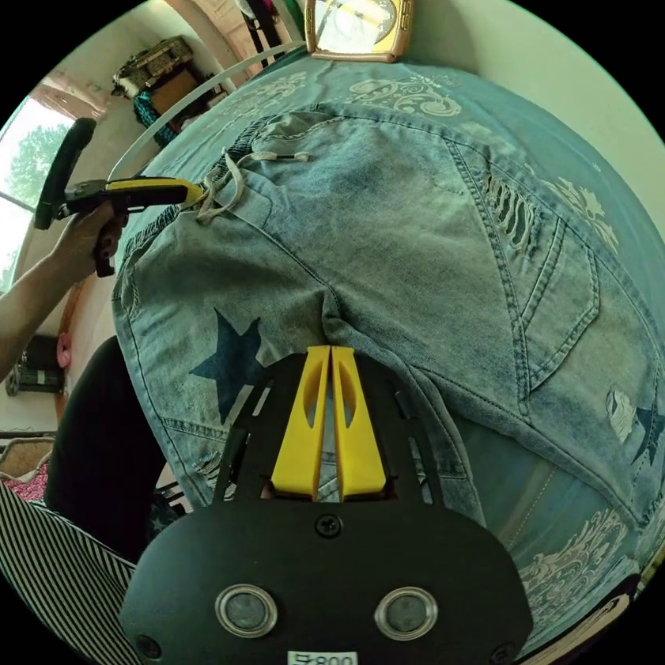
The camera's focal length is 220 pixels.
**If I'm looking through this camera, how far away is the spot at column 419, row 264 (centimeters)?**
about 17.7cm

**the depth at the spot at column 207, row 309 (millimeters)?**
about 220mm

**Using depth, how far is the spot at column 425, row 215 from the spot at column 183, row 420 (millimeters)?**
about 322mm

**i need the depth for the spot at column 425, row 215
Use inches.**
about 7.3in

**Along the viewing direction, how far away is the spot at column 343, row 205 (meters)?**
about 0.199m

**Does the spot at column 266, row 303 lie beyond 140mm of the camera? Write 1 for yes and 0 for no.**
1

